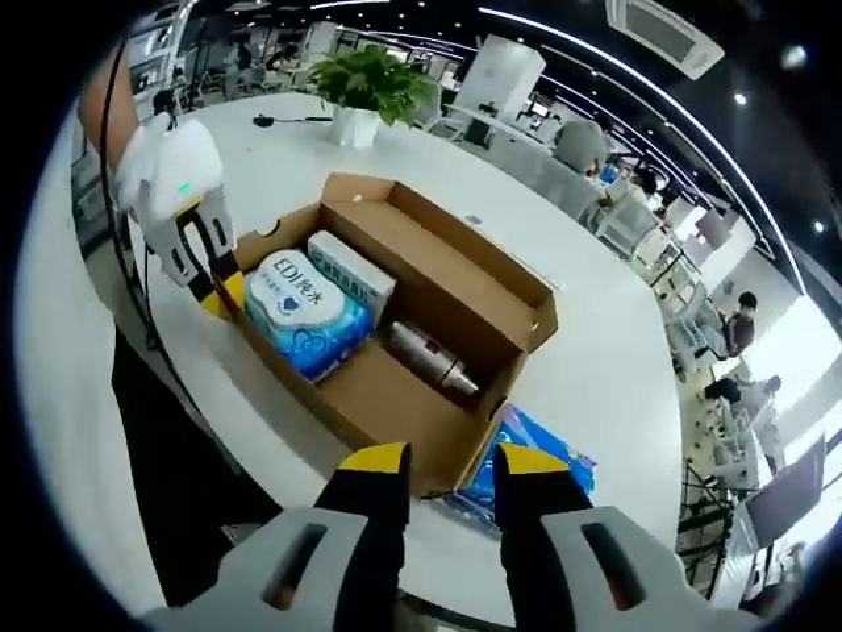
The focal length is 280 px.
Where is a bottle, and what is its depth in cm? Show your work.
Location: (422, 352)
Edges: (391, 329), (475, 392)
Size in pixels = √((475 − 391)² + (392 − 329)²) = 105 px
Real size ≈ 11.3 cm
Distance from the camera = focal length × real size / size in pixels = 280 × 11.3 / 105 = 30.1 cm
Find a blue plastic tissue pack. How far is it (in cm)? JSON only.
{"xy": [475, 499], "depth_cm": 19.8}
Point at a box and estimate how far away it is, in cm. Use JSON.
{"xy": [422, 246], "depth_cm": 36.5}
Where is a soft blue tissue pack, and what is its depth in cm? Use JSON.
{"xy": [313, 323], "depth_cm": 23.2}
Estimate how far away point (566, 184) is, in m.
1.219
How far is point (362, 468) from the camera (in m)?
0.081
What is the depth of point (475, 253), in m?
0.400
